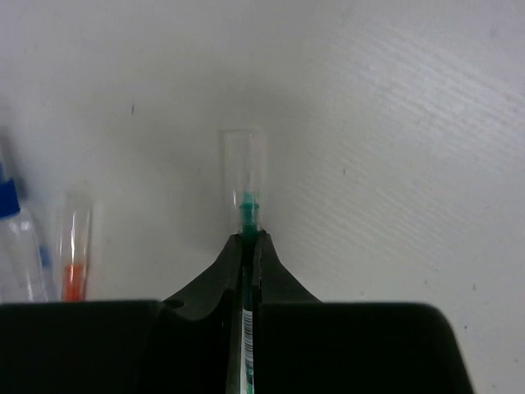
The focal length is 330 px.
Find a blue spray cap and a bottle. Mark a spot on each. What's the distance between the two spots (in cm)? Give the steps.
Blue spray cap: at (10, 207), depth ≈ 14.6 cm
Bottle: at (20, 262), depth ≈ 15.4 cm
Offset across the image ≈ 2.7 cm
Depth offset = 15.4 − 14.6 = 0.8 cm
Straight-line distance = √(offset across the image² + depth offset²) = √(2.7² + 0.8²) = 2.8 cm
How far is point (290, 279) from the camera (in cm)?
9.2
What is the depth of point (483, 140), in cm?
13.0
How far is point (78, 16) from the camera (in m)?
0.13
